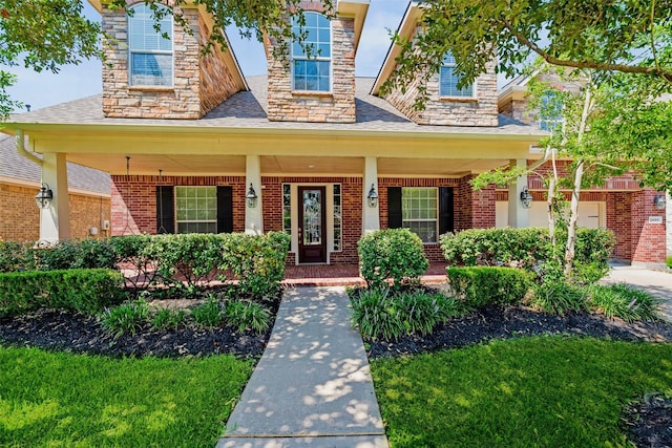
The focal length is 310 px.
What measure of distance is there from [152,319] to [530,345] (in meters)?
5.28

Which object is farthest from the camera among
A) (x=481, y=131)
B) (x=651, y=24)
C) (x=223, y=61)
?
(x=223, y=61)

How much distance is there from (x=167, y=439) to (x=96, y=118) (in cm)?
673

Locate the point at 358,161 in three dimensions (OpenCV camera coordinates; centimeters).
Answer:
(57, -160, 780)

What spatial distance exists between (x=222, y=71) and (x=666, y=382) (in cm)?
1031

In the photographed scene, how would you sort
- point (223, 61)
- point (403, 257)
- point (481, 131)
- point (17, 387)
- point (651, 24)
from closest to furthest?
1. point (651, 24)
2. point (17, 387)
3. point (403, 257)
4. point (481, 131)
5. point (223, 61)

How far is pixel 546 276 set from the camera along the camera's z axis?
560 cm

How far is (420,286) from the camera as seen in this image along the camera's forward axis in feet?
21.0

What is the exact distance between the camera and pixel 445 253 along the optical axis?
6.83m

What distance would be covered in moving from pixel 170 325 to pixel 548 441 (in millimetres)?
4565

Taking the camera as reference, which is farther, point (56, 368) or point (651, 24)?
point (56, 368)

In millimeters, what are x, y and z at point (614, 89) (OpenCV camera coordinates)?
(4145, -1999, 4562)

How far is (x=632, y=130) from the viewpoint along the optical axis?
3.42 metres

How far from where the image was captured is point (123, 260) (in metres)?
5.80

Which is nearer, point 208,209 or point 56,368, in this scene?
point 56,368

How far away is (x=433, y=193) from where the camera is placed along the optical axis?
10.7m

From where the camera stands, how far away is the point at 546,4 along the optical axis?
2.81 meters

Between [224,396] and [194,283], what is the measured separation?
3.40 meters

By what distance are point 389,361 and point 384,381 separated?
442 millimetres

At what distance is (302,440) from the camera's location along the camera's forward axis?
8.10 ft

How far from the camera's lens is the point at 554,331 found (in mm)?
4570

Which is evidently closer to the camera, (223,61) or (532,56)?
(532,56)

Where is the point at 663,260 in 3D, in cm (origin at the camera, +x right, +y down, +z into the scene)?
(1067, 120, 1001)
